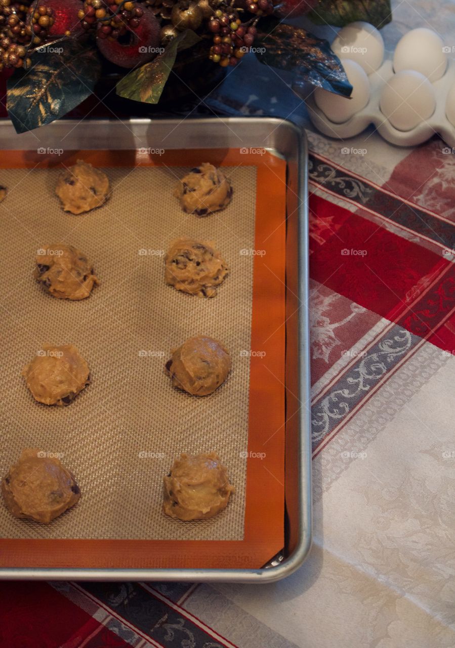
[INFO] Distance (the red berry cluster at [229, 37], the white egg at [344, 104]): 13 centimeters
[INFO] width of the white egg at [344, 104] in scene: 4 centimeters
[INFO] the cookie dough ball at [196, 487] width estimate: 5 centimeters
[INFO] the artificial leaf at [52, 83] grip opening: 5 centimeters
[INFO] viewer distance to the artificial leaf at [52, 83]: 75 centimeters
